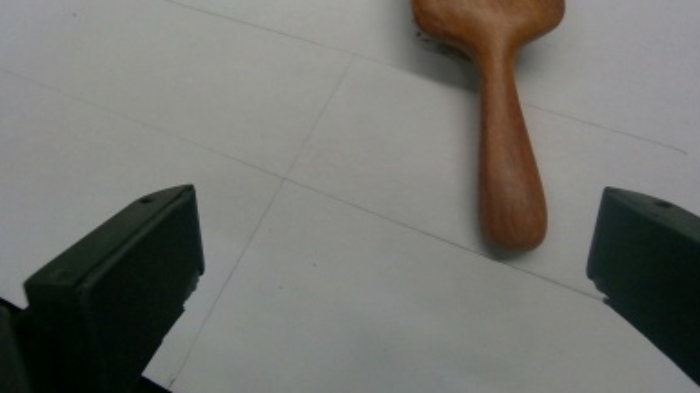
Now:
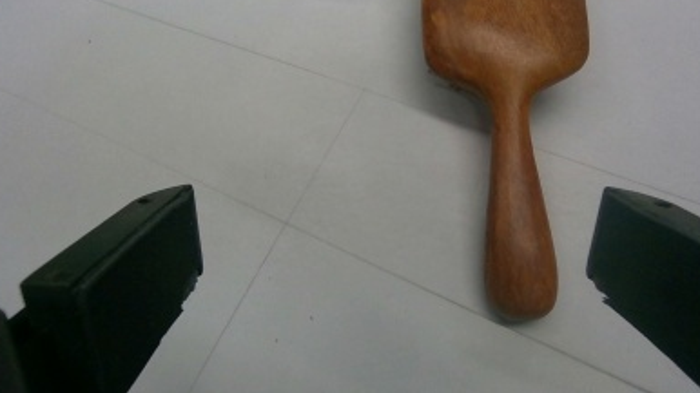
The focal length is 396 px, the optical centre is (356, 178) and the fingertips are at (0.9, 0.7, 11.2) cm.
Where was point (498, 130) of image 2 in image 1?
[485, 81]
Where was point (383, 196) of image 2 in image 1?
[378, 150]
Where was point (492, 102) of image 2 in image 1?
[478, 56]
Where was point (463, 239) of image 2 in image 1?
[456, 186]
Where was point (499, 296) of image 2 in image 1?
[494, 229]
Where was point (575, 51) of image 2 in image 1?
[553, 9]
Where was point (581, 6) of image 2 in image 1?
out of view
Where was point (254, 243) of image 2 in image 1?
[254, 198]
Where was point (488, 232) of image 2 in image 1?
[481, 174]
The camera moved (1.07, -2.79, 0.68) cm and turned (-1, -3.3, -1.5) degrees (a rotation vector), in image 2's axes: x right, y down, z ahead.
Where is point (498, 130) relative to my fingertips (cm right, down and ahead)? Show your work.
In image 1: (485, 81)
Lens distortion: small
Corrected for the turn = (485, 81) rotated by (1, 3.3, 1.5) degrees = (514, 75)
Shift in y = 75 - 130 = -55 px
Pixels from centre = 75 - 178 = -103 px
Depth = (focal length · move down - pixels from centre · move ahead) / shift = (396 · (-2.79) - (-103) · 0.68) / (-55) = (-1104.84 - (-70.04)) / (-55) = -1034.8 / (-55) = 18.8 cm
Right of the camera = (x - centre x) · depth / focal length = (498 - 356) · 18.8 / 396 = 6.7 cm
Down from the camera = (y - centre y) · depth / focal length = (130 - 178) · 18.8 / 396 = -2.3 cm
Offset = (right, down, depth) - fingertips = (6.7, -2.3, 18.8) - (0.9, 0.7, 11.2) = (5.8, -3.0, 7.6) cm
Between the fingers? no
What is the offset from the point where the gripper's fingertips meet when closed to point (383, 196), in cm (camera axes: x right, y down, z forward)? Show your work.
In image 1: (378, 150)
Lens distortion: small
Corrected for the turn = (378, 150) rotated by (1, 3.3, 1.5) degrees = (402, 144)
Shift in y = 144 - 196 = -52 px
Pixels from centre = 144 - 178 = -34 px
Depth = (focal length · move down - pixels from centre · move ahead) / shift = (396 · (-2.79) - (-34) · 0.68) / (-52) = (-1104.84 - (-23.12)) / (-52) = -1081.72 / (-52) = 20.8 cm
Right of the camera = (x - centre x) · depth / focal length = (383 - 356) · 20.8 / 396 = 1.4 cm
Down from the camera = (y - centre y) · depth / focal length = (196 - 178) · 20.8 / 396 = 0.9 cm
Offset = (right, down, depth) - fingertips = (1.4, 0.9, 20.8) - (0.9, 0.7, 11.2) = (0.5, 0.2, 9.6) cm
Between the fingers? no
